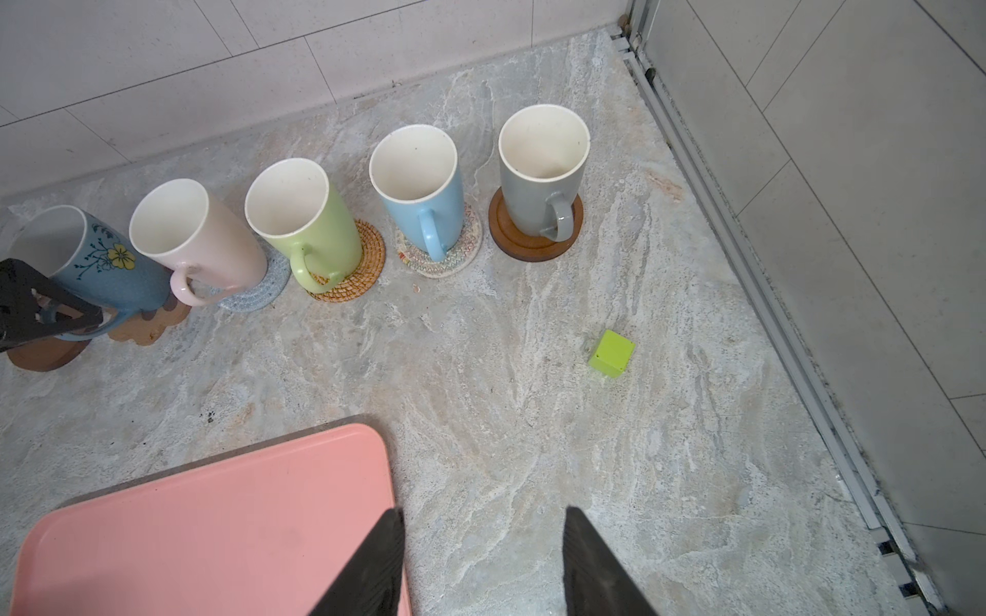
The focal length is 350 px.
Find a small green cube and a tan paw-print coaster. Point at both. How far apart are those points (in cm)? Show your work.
Small green cube: pixel (612, 355), depth ≈ 32.7 cm
Tan paw-print coaster: pixel (144, 330), depth ≈ 42.6 cm
Gap in the image plane ≈ 53.8 cm
Depth gap = 42.6 − 32.7 = 9.9 cm
Straight-line distance = √(gap in the image plane² + depth gap²) = √(53.8² + 9.9²) = 54.7 cm
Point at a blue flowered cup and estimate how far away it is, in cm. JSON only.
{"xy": [101, 267], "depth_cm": 35.5}
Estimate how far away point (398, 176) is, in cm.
35.2
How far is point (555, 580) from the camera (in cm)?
30.3
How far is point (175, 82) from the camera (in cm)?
45.7
